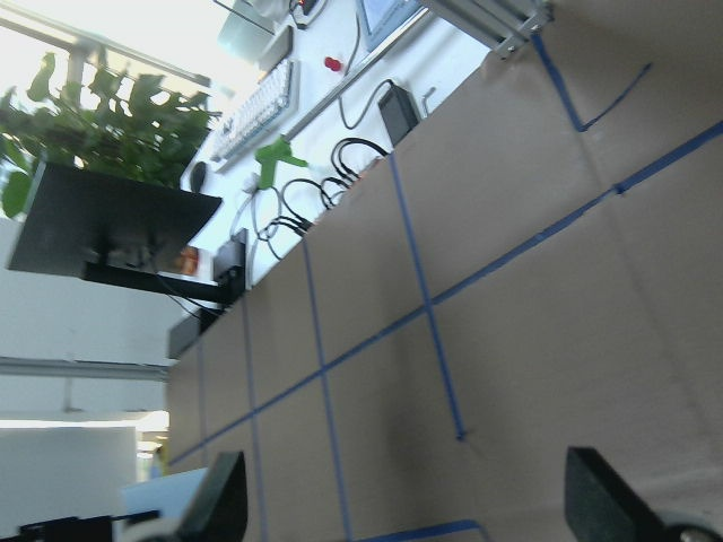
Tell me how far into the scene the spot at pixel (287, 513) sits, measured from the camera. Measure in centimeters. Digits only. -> 81.9
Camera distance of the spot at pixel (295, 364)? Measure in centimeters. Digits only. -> 86.3
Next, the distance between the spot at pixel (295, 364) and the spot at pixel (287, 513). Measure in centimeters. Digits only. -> 22.9
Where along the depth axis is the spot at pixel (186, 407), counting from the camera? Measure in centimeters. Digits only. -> 122.4
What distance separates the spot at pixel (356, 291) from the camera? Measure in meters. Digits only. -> 0.757
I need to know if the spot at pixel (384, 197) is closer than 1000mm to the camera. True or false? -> True
